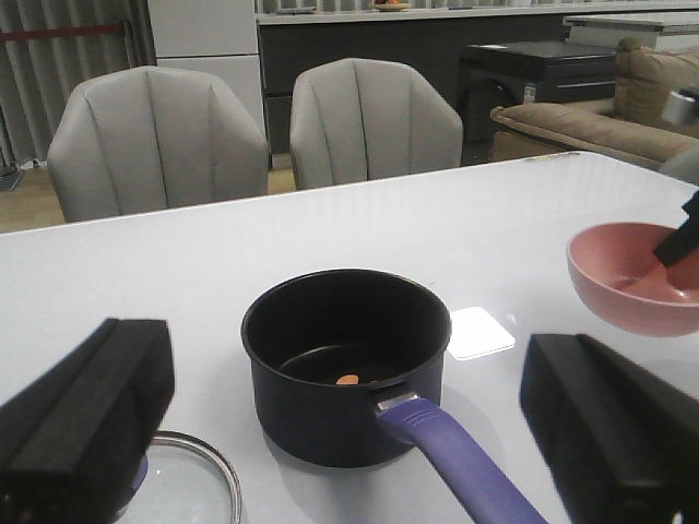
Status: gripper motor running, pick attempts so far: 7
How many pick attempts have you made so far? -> 7 attempts.
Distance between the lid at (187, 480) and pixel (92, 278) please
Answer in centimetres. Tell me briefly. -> The lid at (187, 480) and pixel (92, 278) sit about 36.9 centimeters from each other.
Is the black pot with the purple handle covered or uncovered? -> The black pot is uncovered.
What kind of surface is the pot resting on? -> A white tabletop.
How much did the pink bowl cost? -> I can't tell its price from the photo.
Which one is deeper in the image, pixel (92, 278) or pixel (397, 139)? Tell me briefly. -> Checking pixel (397, 139) against pixel (92, 278), the farther from the camera turns out to be pixel (397, 139).
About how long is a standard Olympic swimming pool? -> An Olympic swimming pool is 50 metres long.
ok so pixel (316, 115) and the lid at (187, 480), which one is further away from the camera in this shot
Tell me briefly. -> Between pixel (316, 115) and the lid at (187, 480), the object deeper in the scene is pixel (316, 115).
